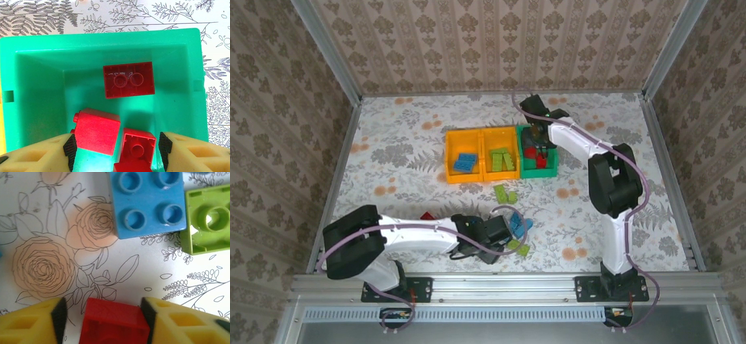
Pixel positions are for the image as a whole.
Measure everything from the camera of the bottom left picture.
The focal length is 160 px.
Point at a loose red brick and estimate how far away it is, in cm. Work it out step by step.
Pixel: (115, 321)
Edge pixels: (83, 320), (149, 332)
Size in the image = √((149 − 83)² + (332 − 320)²) = 67 px
Real size ≈ 3.3 cm
Distance from the camera = focal length × real size ÷ size in the image = 160 × 3.3 ÷ 67 = 7.9 cm
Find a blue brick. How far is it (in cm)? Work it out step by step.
Pixel: (145, 191)
Edge pixels: (112, 194), (183, 188)
Size in the image = √((183 − 112)² + (194 − 188)²) = 71 px
Real size ≈ 3.1 cm
Distance from the camera = focal length × real size ÷ size in the image = 160 × 3.1 ÷ 71 = 7.0 cm
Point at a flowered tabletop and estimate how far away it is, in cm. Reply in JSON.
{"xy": [50, 230], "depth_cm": 9.0}
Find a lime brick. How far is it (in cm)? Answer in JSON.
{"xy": [207, 219], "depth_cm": 8.2}
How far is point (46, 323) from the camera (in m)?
0.064
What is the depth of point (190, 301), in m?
0.097
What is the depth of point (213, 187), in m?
0.074
